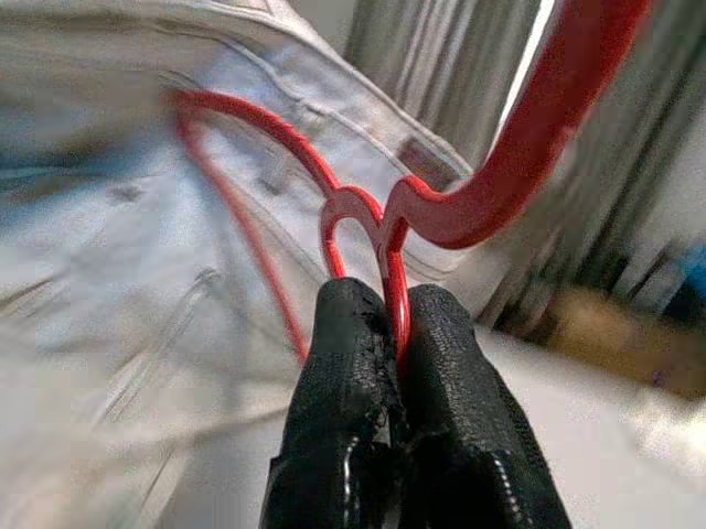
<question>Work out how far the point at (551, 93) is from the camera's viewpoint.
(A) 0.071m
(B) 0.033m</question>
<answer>(A) 0.071m</answer>
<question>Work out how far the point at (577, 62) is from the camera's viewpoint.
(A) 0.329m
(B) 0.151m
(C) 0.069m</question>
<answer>(C) 0.069m</answer>
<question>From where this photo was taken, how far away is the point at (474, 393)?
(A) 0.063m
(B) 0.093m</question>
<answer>(A) 0.063m</answer>
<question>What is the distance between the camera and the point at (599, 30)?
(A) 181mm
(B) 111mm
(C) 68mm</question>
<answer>(C) 68mm</answer>
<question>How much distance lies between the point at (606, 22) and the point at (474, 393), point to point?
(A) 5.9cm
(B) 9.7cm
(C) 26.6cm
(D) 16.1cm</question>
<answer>(A) 5.9cm</answer>
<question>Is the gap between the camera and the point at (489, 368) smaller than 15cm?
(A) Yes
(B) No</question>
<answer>(A) Yes</answer>
